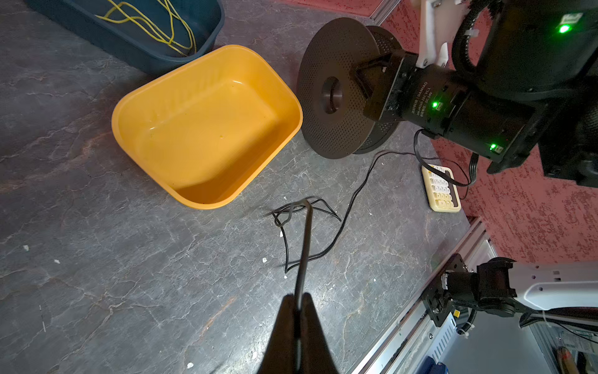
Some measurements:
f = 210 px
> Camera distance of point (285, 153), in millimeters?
approx. 402 mm
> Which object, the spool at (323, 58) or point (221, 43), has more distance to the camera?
point (221, 43)
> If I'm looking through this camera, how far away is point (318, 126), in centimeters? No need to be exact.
approx. 37 cm
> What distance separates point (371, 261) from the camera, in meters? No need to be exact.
approx. 0.43 m
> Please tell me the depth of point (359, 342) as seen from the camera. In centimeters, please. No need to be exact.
approx. 37 cm
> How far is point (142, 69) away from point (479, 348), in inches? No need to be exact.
approx. 35 in
